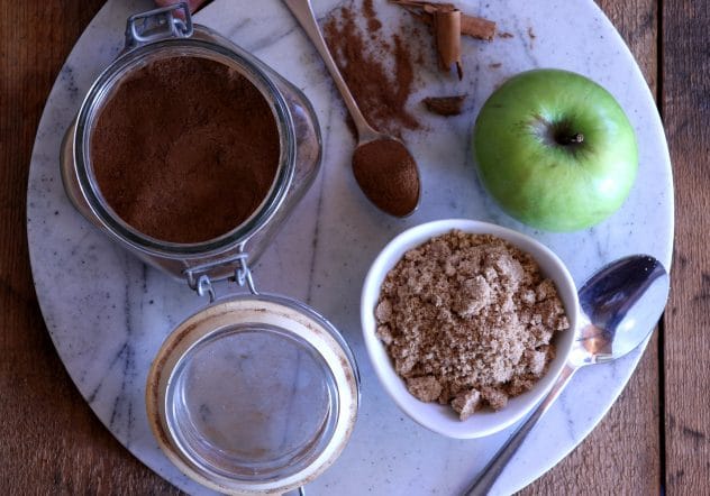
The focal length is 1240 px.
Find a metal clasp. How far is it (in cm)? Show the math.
Pixel: (238, 276)
Endpoints: (188, 282), (248, 268)
Span in the image = √((248 − 188)² + (282 − 268)²) = 62 px
Physical span ≈ 2.8 cm
Distance from the camera = focal length × physical span ÷ span in the image = 1240 × 2.8 ÷ 62 = 56.0 cm
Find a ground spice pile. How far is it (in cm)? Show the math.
Pixel: (470, 321)
Endpoints: (382, 290), (553, 350)
Span in the image = √((553 − 382)² + (350 − 290)²) = 181 px
Physical span ≈ 8.3 cm
Distance from the camera = focal length × physical span ÷ span in the image = 1240 × 8.3 ÷ 181 = 56.9 cm
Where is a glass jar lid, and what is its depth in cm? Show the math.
Pixel: (254, 394)
Endpoints: (148, 414), (357, 374)
Span in the image = √((357 − 148)² + (414 − 374)²) = 213 px
Physical span ≈ 9.7 cm
Distance from the camera = focal length × physical span ÷ span in the image = 1240 × 9.7 ÷ 213 = 56.5 cm
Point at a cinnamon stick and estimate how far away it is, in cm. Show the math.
Pixel: (448, 39)
Endpoints: (445, 10), (460, 79)
Span in the image = √((460 − 445)² + (79 − 10)²) = 71 px
Physical span ≈ 3.3 cm
Distance from the camera = focal length × physical span ÷ span in the image = 1240 × 3.3 ÷ 71 = 57.6 cm
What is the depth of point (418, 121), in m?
0.600
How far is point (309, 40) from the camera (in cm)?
60.0
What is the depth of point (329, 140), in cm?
60.1
